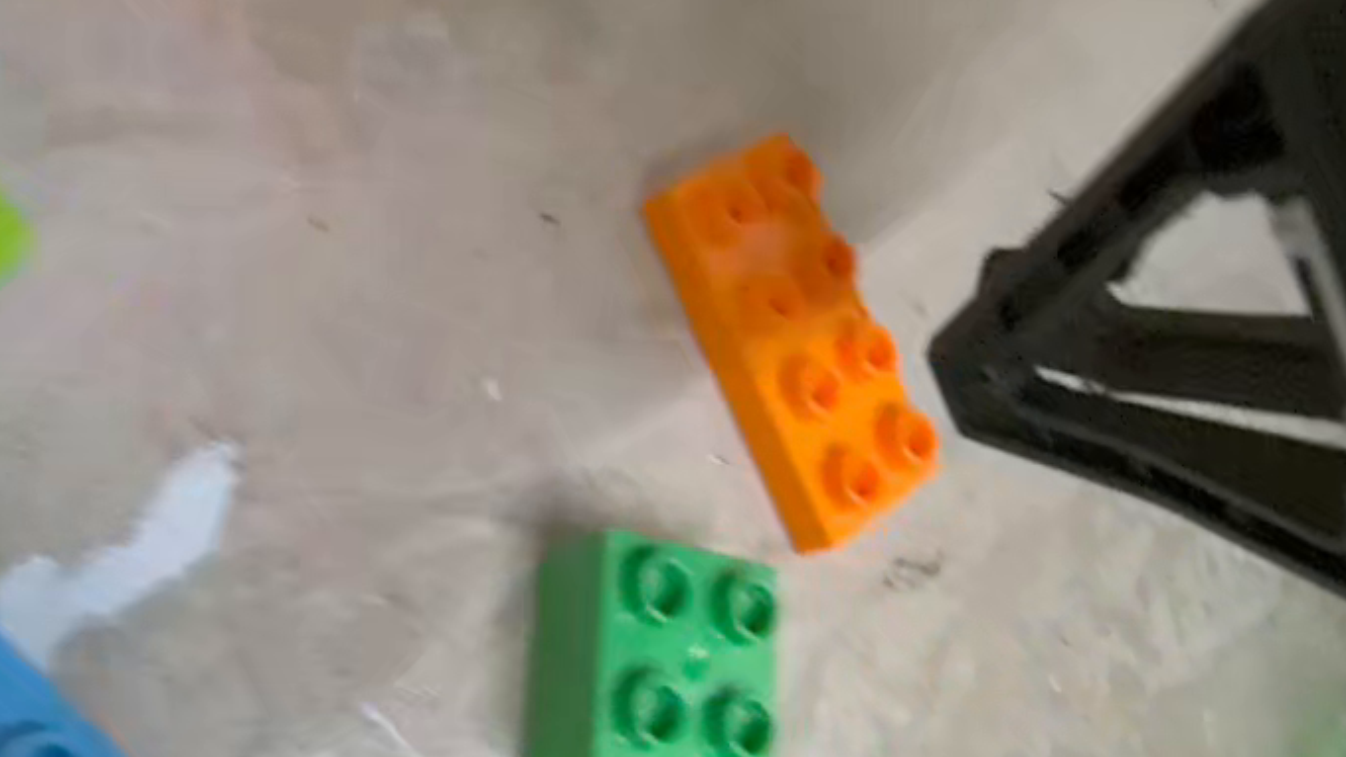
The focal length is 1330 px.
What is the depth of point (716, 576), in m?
0.196
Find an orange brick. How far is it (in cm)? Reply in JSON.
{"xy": [844, 441], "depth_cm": 22.9}
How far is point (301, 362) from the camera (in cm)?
18.6
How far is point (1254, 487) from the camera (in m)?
0.154
